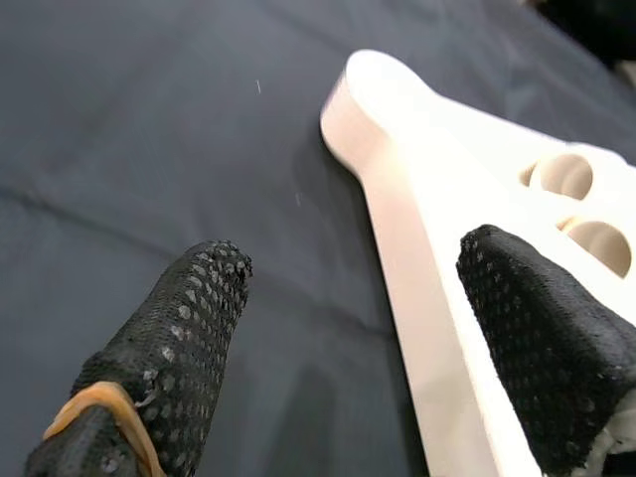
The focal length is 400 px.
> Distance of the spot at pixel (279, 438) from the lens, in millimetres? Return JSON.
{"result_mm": 129}
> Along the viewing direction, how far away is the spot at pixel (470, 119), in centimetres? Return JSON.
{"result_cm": 23}
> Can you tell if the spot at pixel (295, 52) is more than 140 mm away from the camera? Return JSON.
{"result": true}
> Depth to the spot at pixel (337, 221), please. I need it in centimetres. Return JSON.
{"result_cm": 19}
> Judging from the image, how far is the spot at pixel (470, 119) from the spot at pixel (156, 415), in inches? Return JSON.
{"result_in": 9}
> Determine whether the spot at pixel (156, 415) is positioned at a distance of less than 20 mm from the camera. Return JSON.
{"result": false}
